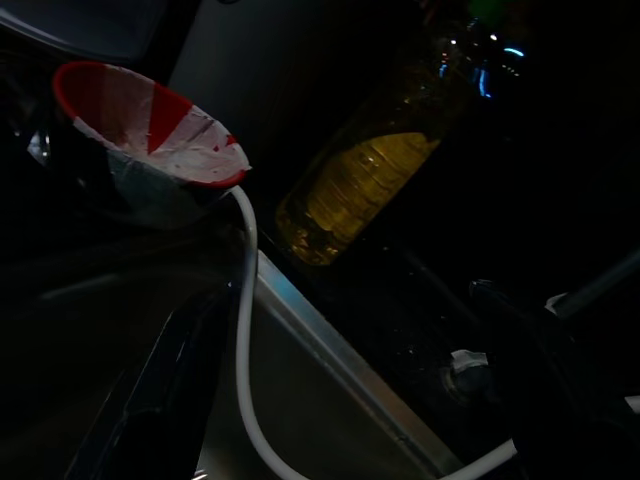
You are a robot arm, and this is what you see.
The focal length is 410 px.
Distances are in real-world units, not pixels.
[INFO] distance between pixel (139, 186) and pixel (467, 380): 0.297 m.
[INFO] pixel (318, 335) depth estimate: 0.348 m.
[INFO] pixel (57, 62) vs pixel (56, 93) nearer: Pixel (56, 93).
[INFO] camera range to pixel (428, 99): 0.322 m.
